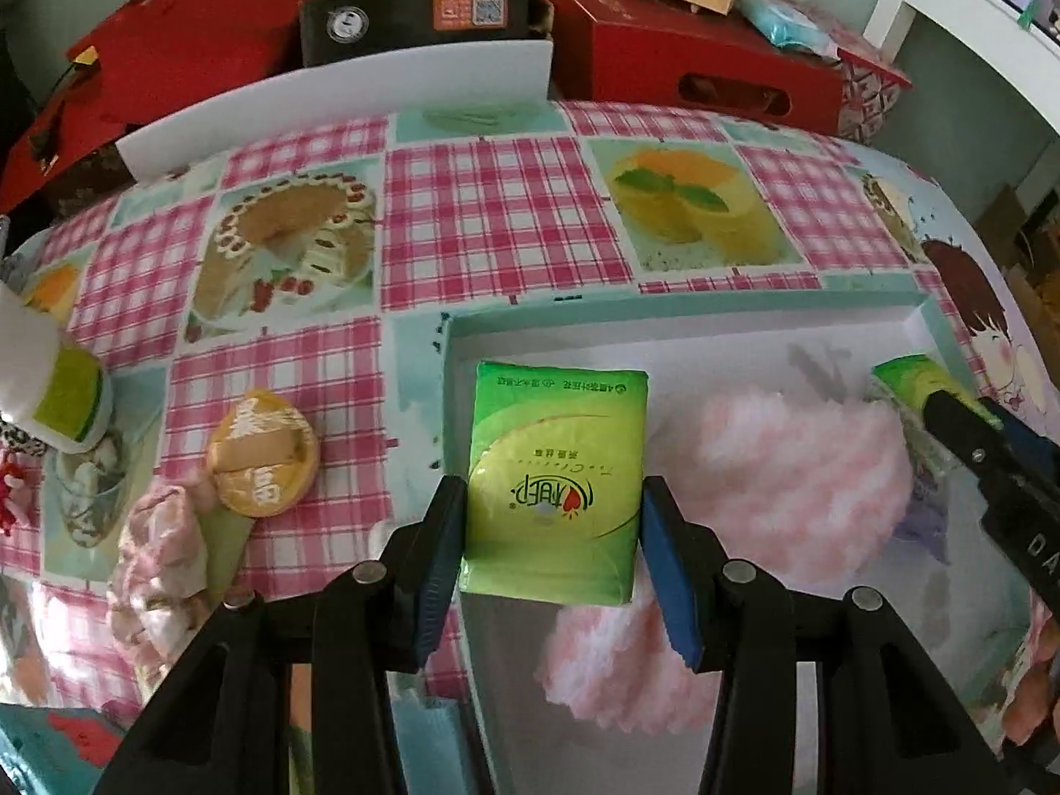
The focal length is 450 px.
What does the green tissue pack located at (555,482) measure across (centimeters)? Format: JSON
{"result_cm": 4.3}
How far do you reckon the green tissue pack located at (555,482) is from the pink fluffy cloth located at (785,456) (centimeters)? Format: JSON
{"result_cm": 7.2}
